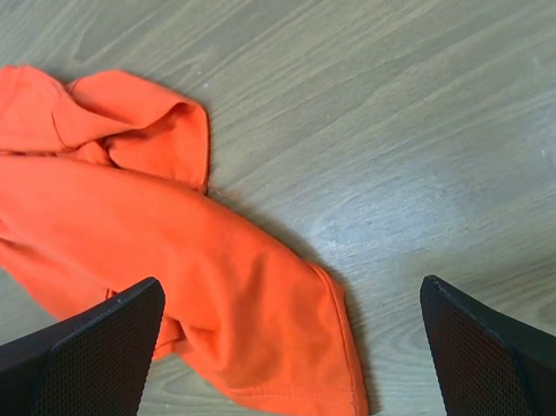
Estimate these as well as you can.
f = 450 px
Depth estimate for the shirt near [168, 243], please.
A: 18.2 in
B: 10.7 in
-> B: 10.7 in
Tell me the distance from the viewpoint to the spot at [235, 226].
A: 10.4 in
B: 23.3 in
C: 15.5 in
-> A: 10.4 in
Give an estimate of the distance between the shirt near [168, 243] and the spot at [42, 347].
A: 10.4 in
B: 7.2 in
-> B: 7.2 in
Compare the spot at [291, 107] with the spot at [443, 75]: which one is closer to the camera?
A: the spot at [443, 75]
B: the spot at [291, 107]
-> A: the spot at [443, 75]
